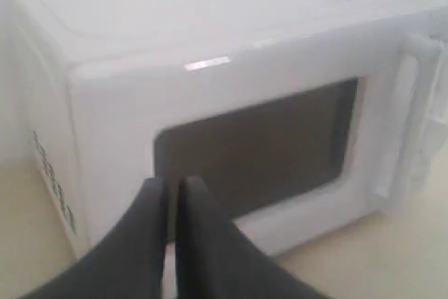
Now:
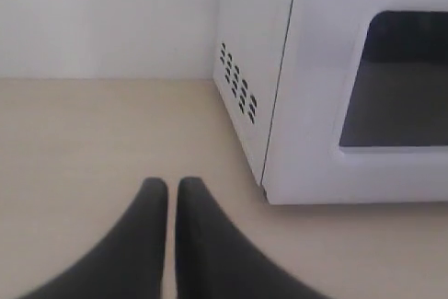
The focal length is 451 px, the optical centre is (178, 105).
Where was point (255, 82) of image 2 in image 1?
[66, 192]
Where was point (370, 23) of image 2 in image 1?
[153, 140]
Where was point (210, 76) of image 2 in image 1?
[33, 155]
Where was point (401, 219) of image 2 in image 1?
hidden
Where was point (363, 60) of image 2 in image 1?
[156, 171]
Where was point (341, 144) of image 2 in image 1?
hidden
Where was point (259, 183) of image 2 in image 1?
hidden
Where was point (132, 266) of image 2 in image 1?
on the gripper
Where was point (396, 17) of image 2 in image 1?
[174, 131]
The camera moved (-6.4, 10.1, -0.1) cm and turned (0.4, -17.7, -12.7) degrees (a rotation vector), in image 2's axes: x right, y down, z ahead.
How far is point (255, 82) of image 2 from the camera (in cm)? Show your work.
Same point in image 1: (66, 192)
Lens distortion: small
Without the rotation = (66, 192) rotated by (-0.4, 17.7, 12.7) degrees = (190, 182)
Parallax in y = 182 − 82 = 100 px
Pixels from centre = 182 − 105 = 77 px
Depth = (focal length × move down − pixels from centre × move ahead) ÷ parallax = (451 × 10.1 − 77 × (-0.1)) ÷ 100 = (4555.1 − (-7.7)) ÷ 100 = 4562.8 ÷ 100 = 45.6 cm
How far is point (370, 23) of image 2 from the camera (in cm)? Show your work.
Same point in image 1: (153, 140)
Lens distortion: small
Without the rotation = (153, 140) rotated by (-0.4, 17.7, 12.7) degrees = (286, 153)
Parallax in y = 153 − 23 = 130 px
Pixels from centre = 153 − 105 = 48 px
Depth = (focal length × move down − pixels from centre × move ahead) ÷ parallax = (451 × 10.1 − 48 × (-0.1)) ÷ 130 = (4555.1 − (-4.8)) ÷ 130 = 4559.9 ÷ 130 = 35.1 cm
